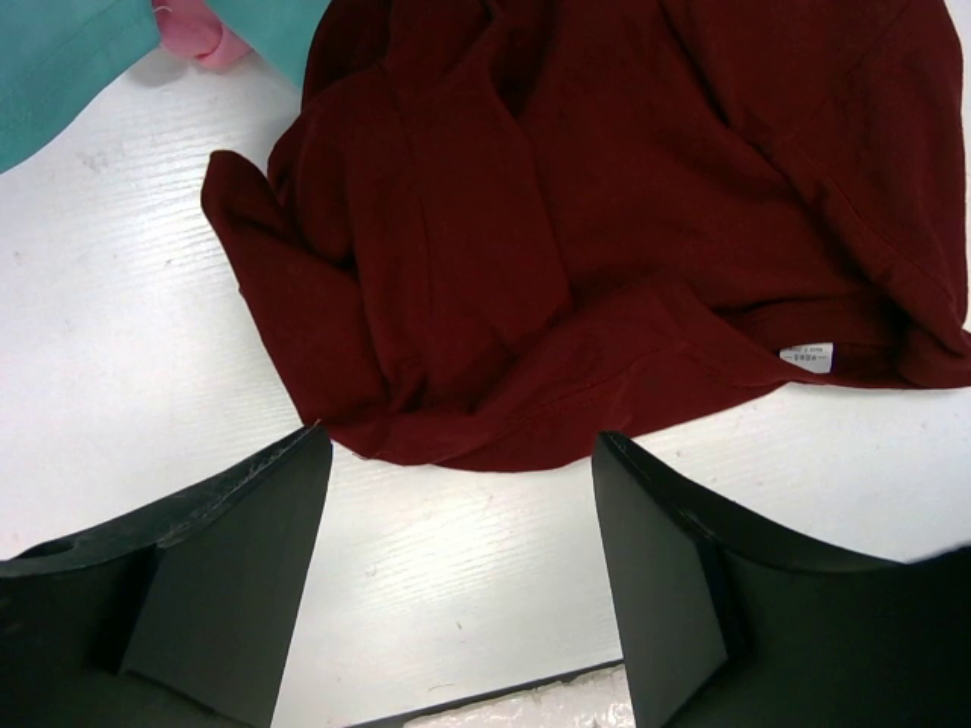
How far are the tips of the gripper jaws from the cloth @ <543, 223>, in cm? 13.3 cm
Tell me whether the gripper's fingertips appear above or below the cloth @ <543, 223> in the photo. below
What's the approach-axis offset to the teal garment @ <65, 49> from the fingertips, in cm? 9.2 cm
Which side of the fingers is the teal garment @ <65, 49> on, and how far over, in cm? left by 11.1 cm
